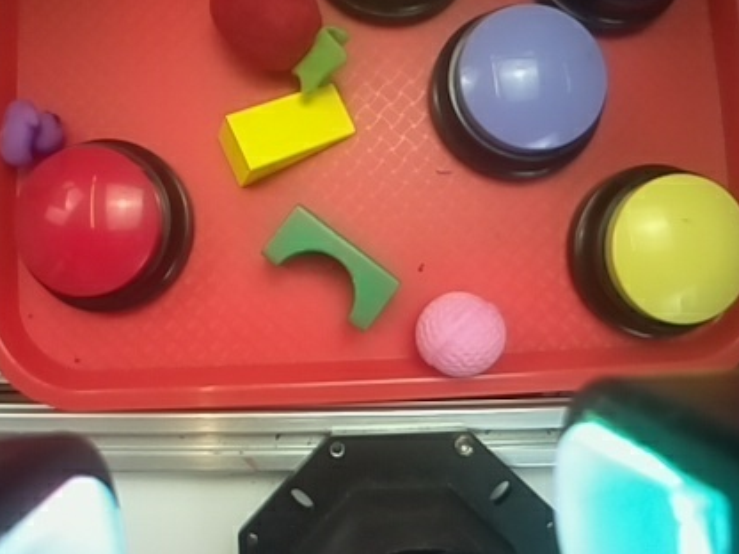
Operator: distance camera the red button located at x=93, y=215
I need it in centimeters. Round it.
Robot: About 25 cm from the camera.
Operator: Can you measure the tray located at x=0, y=345 to the red button located at x=93, y=215? I need it in centimeters. Round it.
Robot: About 8 cm.
Operator: is the tray located at x=0, y=345 closer than 11 cm to the camera
(yes/no)
Robot: No
Operator: Say which is nearer to the lens: point x=105, y=277 or point x=732, y=167.
Robot: It looks like point x=105, y=277 is nearer.
Operator: Please compute the straight-line distance between point x=45, y=311 and point x=286, y=137. I need it in centimeters. Round it.
Robot: About 15 cm.
Operator: the camera and point x=254, y=393 less than 13 cm apart? (yes/no)
Robot: No
Operator: In this picture, how far from the camera is point x=309, y=114? I need it in centimeters. Round it.
Robot: Estimated at 28 cm.
Operator: In this photo, does point x=286, y=137 lie less than 43 cm from the point the shot was taken from? (yes/no)
Robot: Yes
